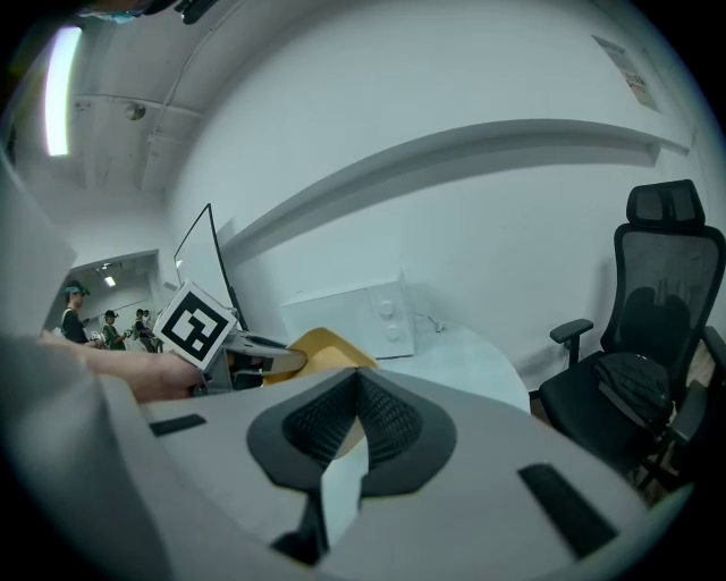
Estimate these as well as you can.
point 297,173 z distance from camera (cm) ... 72
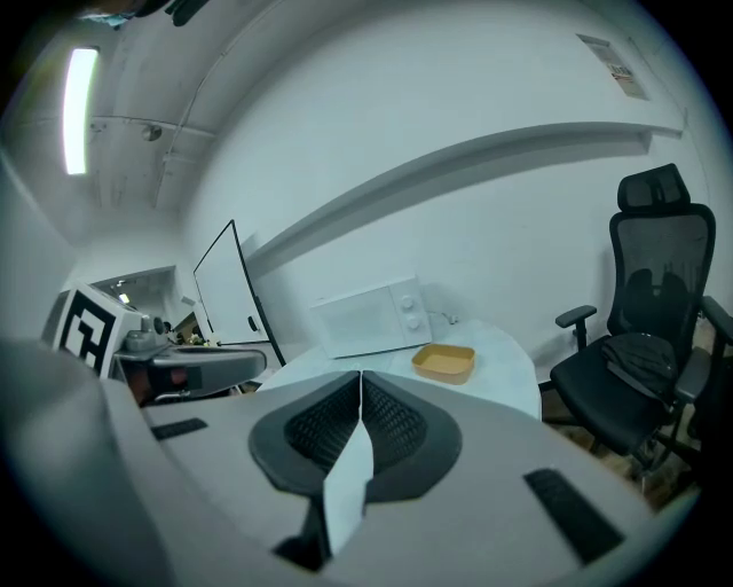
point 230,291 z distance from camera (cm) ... 117
